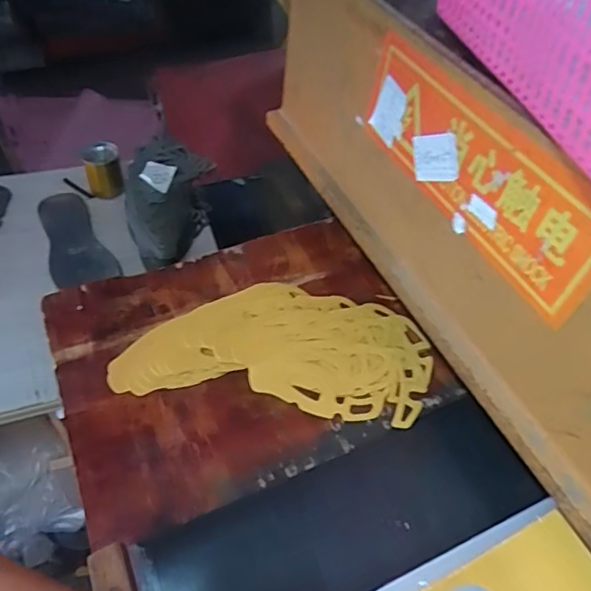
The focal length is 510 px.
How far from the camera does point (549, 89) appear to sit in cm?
40.7

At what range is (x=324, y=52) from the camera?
0.683 metres

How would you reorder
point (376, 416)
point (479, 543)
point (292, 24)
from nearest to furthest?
point (479, 543) → point (376, 416) → point (292, 24)

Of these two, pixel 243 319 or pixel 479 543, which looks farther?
pixel 243 319

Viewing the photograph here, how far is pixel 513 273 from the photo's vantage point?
1.682ft

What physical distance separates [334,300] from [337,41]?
1.129 feet

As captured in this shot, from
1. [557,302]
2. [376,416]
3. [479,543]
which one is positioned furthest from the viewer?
[376,416]

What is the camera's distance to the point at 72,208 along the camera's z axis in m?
1.008

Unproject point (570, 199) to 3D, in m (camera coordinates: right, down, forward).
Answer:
(0.230, -0.080, 0.429)

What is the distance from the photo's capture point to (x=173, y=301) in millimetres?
731

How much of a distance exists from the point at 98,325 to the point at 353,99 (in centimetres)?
45.8

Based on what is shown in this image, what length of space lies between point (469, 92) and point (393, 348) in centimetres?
33.2

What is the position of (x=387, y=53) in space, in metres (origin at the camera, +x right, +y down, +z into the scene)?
(0.103, -0.273, 0.576)

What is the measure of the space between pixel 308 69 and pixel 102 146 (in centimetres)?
51.0

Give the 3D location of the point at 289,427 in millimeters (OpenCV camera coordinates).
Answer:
(-8, 160, 623)

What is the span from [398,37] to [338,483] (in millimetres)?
504

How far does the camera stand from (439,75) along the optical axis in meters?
0.522

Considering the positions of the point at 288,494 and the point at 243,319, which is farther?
the point at 243,319

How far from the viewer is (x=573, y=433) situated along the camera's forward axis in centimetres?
50.5

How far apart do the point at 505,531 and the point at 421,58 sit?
50.0 cm

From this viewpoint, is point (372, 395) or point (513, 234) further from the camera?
point (372, 395)

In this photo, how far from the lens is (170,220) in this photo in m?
0.840

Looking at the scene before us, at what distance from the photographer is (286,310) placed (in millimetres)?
707
